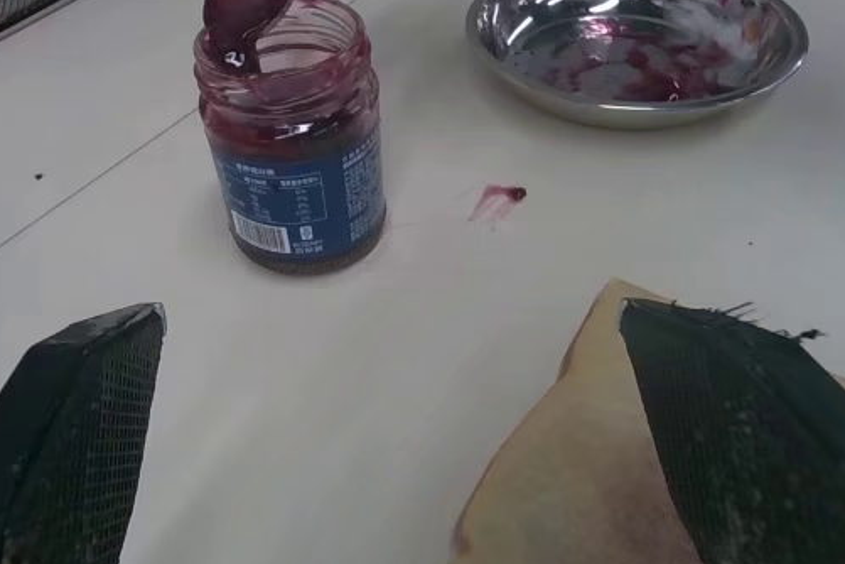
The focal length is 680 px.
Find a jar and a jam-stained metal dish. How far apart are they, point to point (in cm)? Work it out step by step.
Jar: at (292, 127), depth ≈ 20.1 cm
Jam-stained metal dish: at (626, 43), depth ≈ 32.3 cm
Difference across the image ≈ 16.8 cm
Depth difference = 32.3 − 20.1 = 12.2 cm
Distance = √(difference across the image² + depth difference²) = √(16.8² + 12.2²) = 20.8 cm
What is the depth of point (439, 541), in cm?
17.2
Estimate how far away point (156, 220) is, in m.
0.273
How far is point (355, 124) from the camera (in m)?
0.207
